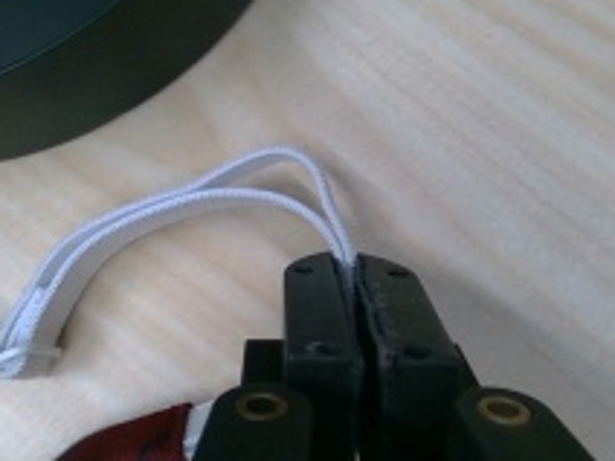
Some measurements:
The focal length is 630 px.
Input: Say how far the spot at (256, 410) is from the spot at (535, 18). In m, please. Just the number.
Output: 0.097
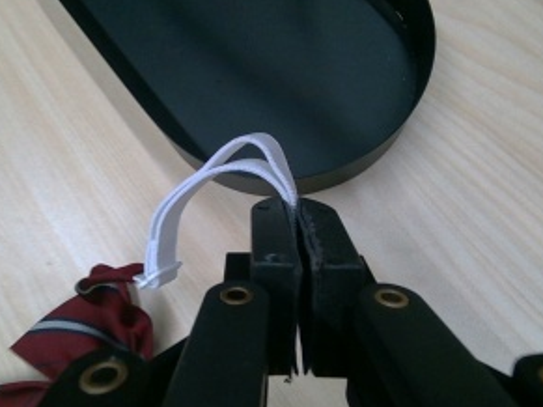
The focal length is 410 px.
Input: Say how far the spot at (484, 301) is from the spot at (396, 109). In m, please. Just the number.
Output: 0.106
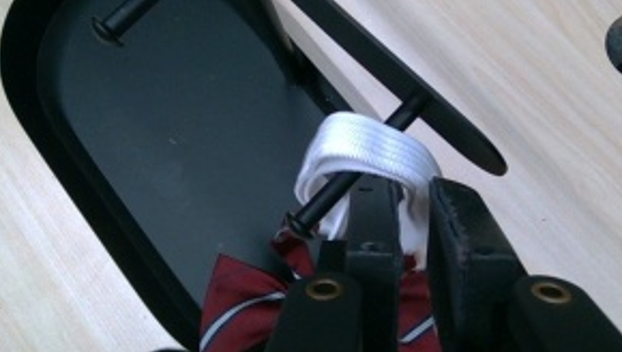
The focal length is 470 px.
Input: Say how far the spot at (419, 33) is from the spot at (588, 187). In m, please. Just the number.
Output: 0.145
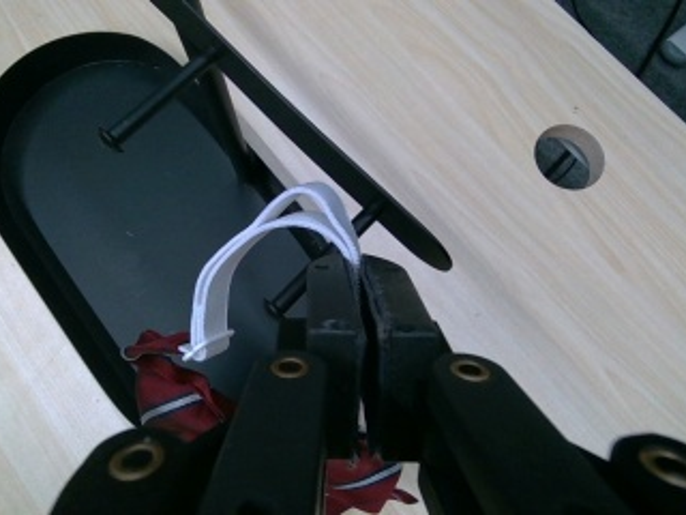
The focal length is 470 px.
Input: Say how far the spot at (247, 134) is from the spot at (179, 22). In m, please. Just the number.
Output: 0.193
